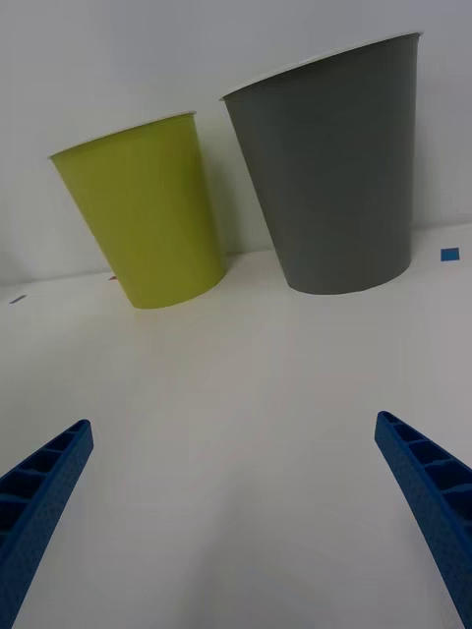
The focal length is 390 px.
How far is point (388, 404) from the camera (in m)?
0.274
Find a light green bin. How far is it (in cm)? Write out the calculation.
Position in the image: (153, 221)
Edge pixels: (120, 132), (171, 305)
Size in the image = √((171 - 120)² + (305 - 132)²) = 180 px
Actual size ≈ 22.7 cm
Distance from the camera = focal length · actual size / size in the image = 390 · 22.7 / 180 = 49.2 cm
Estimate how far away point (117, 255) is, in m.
0.522
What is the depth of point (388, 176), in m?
0.381
